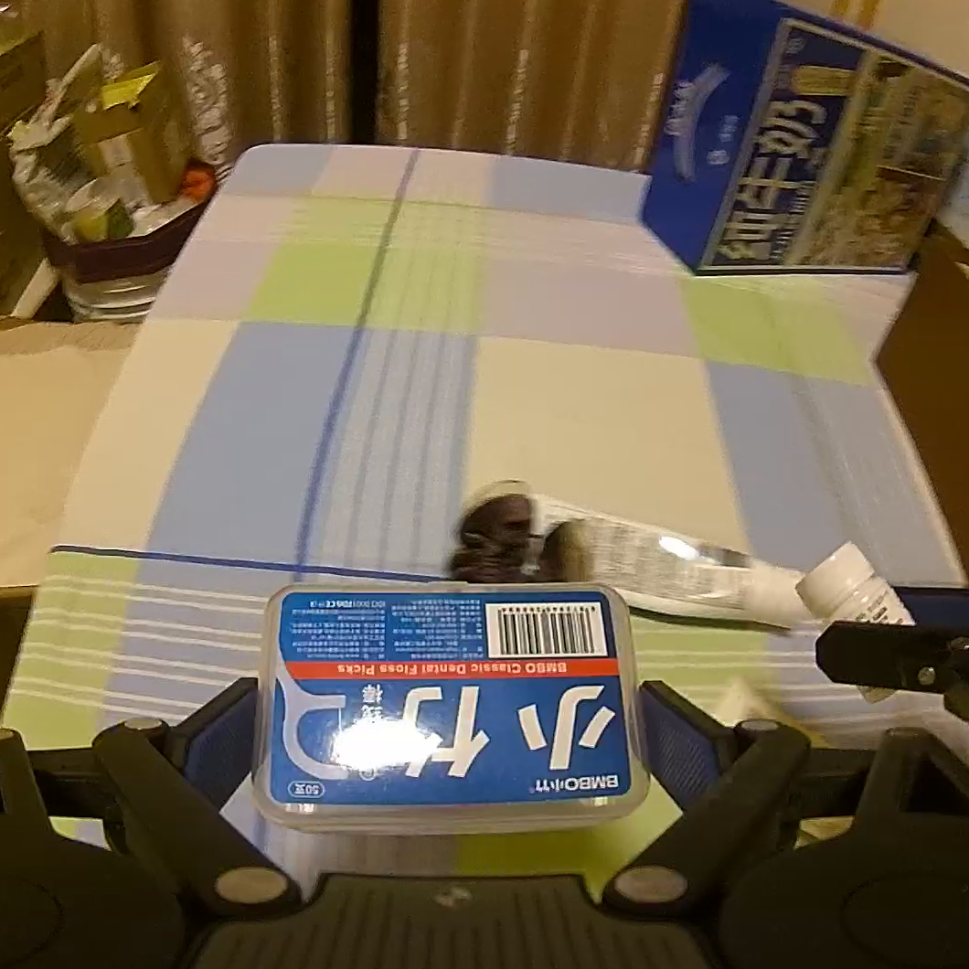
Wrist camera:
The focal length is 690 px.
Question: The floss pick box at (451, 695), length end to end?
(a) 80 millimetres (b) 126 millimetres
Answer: a

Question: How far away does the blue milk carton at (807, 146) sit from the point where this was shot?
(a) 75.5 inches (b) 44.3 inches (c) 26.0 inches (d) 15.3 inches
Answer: d

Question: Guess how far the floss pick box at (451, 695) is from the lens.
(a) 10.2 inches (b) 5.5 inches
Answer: b

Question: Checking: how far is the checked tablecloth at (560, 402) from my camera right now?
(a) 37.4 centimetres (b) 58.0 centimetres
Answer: a

